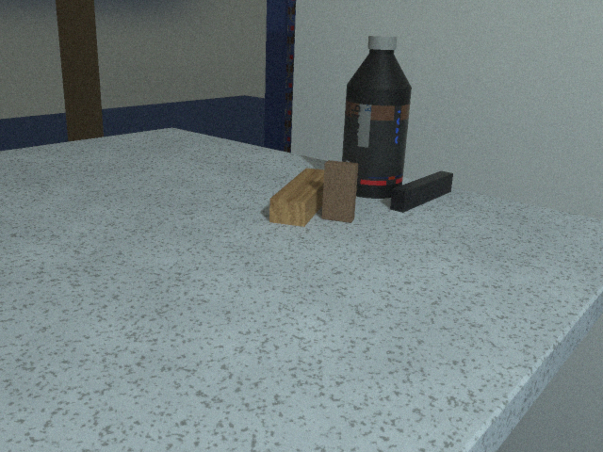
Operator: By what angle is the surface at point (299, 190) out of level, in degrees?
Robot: ~0 deg
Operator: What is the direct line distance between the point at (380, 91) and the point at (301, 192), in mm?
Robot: ~138 mm
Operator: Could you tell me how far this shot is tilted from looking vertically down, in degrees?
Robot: ~71 deg
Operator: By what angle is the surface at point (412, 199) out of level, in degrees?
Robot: ~90 deg
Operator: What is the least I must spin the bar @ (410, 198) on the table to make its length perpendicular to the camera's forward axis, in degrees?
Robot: ~51 deg
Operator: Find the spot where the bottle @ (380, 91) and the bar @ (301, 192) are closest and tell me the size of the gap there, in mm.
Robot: ~8 mm
